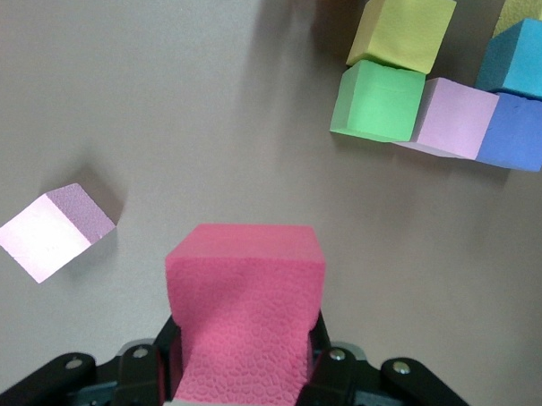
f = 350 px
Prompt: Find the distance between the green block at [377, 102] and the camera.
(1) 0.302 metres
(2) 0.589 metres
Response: (1)

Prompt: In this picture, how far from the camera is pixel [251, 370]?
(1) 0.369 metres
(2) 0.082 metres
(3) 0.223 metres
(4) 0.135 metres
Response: (4)

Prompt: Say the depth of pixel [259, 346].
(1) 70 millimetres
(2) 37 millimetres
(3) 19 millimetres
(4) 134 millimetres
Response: (4)

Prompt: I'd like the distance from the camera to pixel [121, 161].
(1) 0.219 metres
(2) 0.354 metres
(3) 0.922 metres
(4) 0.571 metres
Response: (2)

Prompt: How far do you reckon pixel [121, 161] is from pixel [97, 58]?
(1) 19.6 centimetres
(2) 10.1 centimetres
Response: (2)

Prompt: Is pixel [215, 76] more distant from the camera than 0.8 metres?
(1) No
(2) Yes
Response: (1)

